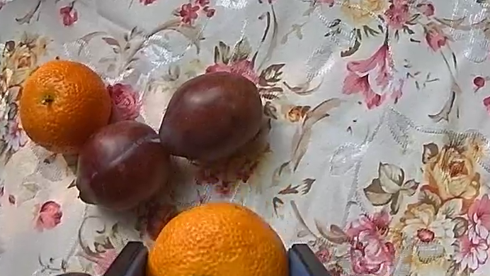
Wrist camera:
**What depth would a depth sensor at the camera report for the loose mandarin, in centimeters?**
20.7 cm.

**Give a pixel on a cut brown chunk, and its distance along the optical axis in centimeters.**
Can't see any cut brown chunk.

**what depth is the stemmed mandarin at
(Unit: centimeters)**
11.5 cm.

